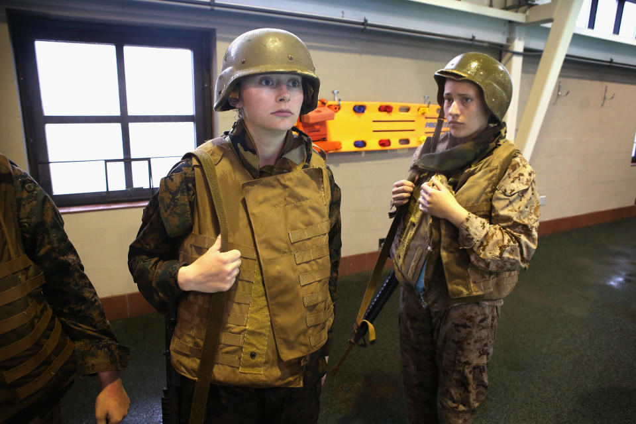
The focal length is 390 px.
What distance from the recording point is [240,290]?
971 mm

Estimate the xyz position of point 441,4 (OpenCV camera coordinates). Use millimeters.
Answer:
(982, -1651, 3098)

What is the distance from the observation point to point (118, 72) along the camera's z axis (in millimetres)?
2559

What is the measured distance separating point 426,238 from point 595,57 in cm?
469

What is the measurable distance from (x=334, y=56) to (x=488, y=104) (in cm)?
202

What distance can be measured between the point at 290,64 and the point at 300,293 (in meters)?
0.59

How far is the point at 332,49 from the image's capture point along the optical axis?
3.06 meters

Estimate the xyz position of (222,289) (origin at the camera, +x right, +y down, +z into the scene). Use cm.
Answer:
(-22, 18, 91)

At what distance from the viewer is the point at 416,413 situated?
1577 mm

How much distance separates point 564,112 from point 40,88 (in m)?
5.20

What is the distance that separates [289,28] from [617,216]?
5.70 metres

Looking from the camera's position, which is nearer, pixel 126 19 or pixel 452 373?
pixel 452 373

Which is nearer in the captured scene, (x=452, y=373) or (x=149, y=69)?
(x=452, y=373)

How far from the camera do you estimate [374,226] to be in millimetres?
3619

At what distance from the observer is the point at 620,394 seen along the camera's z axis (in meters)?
2.11

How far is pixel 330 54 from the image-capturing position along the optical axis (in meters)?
3.06

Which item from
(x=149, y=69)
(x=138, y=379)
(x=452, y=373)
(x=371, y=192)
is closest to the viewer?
(x=452, y=373)

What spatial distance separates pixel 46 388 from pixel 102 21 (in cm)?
226

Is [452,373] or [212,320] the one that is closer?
[212,320]

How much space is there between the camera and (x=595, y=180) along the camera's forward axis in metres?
5.29

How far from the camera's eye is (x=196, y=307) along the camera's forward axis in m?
0.98

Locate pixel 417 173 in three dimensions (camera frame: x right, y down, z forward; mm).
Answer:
(406, -155, 1586)

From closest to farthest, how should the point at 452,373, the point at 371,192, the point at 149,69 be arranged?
1. the point at 452,373
2. the point at 149,69
3. the point at 371,192
